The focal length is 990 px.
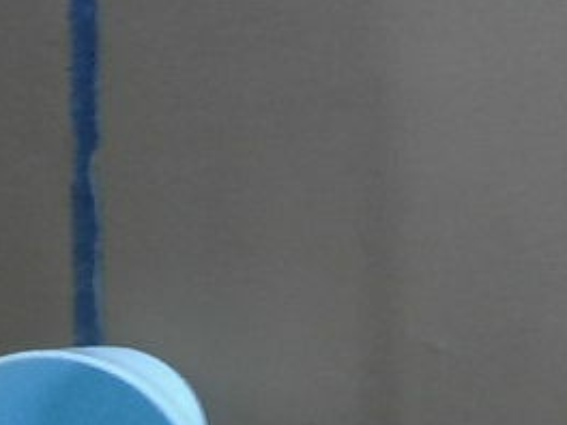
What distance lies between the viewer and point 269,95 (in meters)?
0.311

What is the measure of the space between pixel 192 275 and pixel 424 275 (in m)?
0.072

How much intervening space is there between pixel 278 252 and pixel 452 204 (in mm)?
56

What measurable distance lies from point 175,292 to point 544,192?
4.65 inches

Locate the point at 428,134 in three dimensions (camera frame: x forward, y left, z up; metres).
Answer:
(0.310, -0.045, 0.024)

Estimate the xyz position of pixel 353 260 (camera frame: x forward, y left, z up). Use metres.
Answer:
(0.311, -0.021, -0.015)

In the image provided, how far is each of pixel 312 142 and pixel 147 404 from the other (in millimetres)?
95

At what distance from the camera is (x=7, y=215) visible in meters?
0.314

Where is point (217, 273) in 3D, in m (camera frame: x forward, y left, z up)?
(0.312, 0.021, -0.019)

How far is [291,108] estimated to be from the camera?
311 mm

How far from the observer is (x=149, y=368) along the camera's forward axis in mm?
283

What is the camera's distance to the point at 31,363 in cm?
27.5

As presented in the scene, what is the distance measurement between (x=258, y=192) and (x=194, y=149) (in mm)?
24

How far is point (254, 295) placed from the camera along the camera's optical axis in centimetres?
31.2

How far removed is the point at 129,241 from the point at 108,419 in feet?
0.180

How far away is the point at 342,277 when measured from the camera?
31.1 cm

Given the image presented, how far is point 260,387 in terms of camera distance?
312 millimetres

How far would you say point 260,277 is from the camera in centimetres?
31.2
